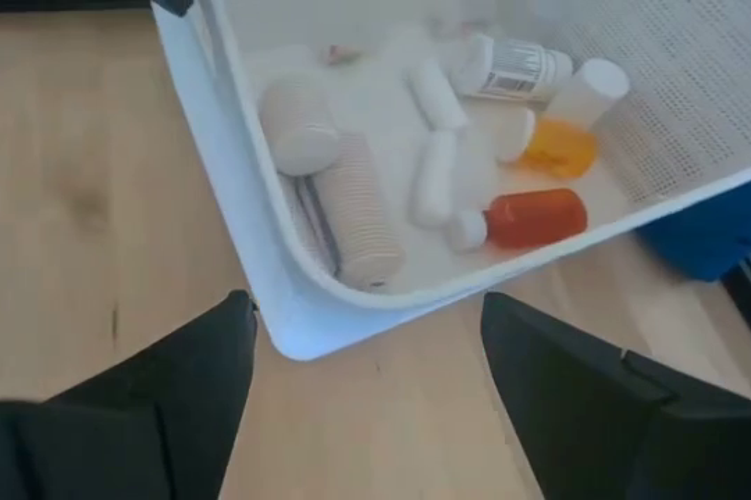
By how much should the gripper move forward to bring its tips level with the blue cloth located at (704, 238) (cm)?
Approx. 21.8 cm

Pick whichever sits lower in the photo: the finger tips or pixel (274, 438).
Pixel (274, 438)

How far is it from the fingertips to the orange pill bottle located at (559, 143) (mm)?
Approx. 342 mm

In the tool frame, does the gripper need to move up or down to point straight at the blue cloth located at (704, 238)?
Down

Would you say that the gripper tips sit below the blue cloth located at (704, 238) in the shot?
Yes

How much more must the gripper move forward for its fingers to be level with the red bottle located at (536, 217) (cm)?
Approx. 23.1 cm

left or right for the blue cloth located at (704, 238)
Right

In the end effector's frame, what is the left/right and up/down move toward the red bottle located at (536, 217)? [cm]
14.9 cm right / 4.2 cm down

